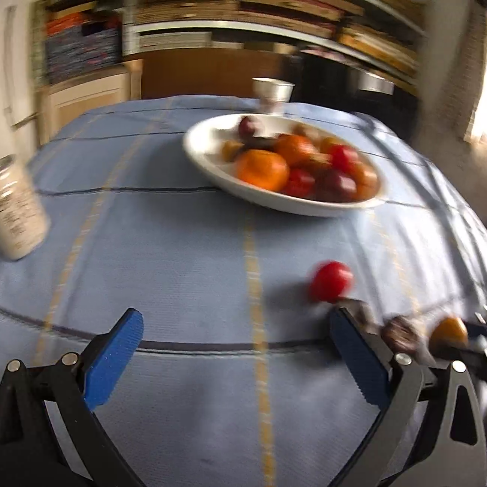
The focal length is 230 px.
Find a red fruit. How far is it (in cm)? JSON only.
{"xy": [330, 281], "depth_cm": 15.2}
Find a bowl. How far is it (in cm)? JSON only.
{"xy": [277, 202], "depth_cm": 19.2}
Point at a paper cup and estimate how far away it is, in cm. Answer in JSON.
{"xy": [272, 96], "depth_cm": 41.2}
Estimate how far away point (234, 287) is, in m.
0.170
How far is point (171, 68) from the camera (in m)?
0.927
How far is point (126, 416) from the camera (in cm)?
9.9
